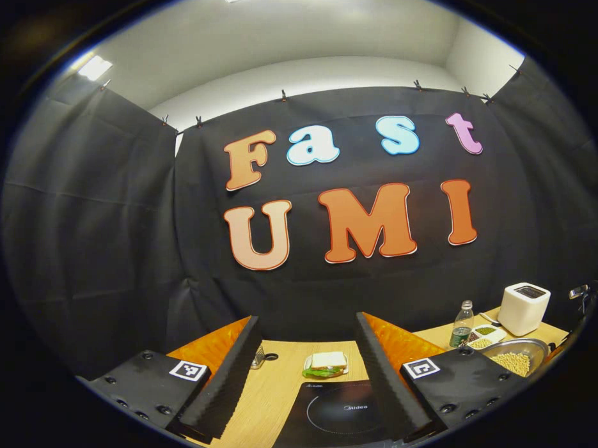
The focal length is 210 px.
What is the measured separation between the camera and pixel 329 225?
735 mm

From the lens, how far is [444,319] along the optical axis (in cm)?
56.2

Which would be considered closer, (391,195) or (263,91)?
(391,195)

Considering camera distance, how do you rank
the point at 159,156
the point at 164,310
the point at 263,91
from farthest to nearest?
the point at 263,91, the point at 159,156, the point at 164,310

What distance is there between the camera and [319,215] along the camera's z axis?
0.75m

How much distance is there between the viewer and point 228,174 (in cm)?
89.2

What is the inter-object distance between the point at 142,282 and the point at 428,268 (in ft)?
3.60

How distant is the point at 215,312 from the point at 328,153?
936 mm

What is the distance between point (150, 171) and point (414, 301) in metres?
1.32

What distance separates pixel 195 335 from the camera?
71.2cm

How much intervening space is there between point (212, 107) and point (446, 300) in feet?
10.13

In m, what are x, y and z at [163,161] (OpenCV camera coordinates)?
(-0.725, -0.379, 0.867)

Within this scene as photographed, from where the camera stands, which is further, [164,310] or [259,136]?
[259,136]

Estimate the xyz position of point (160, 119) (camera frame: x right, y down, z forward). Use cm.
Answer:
(-81.0, -69.1, 83.5)

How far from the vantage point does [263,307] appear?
785 millimetres

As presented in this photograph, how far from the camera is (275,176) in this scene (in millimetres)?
824

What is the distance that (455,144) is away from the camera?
2.103ft

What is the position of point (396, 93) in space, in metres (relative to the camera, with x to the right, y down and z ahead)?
(0.505, -0.777, 0.766)

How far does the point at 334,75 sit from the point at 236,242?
102.96 inches

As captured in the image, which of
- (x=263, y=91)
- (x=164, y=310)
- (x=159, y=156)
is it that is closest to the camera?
(x=164, y=310)

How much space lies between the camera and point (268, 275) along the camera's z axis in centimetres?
77.8

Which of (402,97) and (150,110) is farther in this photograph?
(150,110)

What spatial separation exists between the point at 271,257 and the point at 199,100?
9.189 feet
